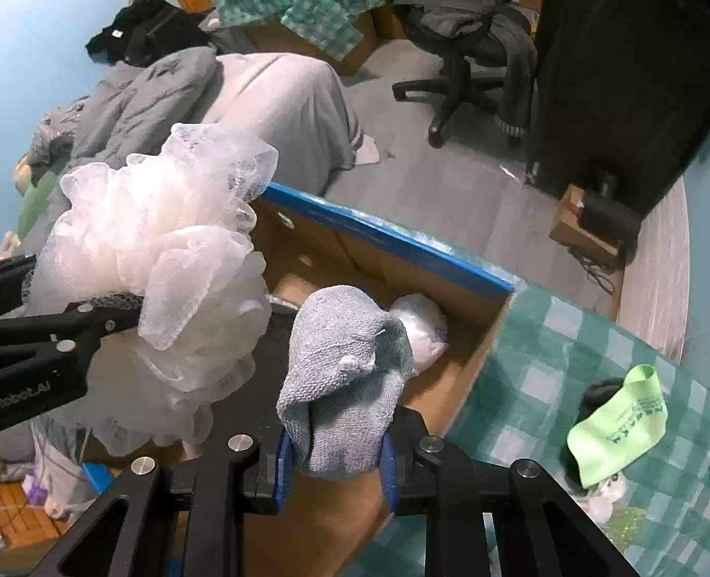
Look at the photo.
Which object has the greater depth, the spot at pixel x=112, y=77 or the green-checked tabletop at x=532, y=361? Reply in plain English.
The more distant is the spot at pixel x=112, y=77.
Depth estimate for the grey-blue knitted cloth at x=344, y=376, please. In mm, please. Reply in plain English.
It's about 86 mm away.
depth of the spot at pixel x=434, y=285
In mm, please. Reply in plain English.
It's roughly 215 mm from the lens.
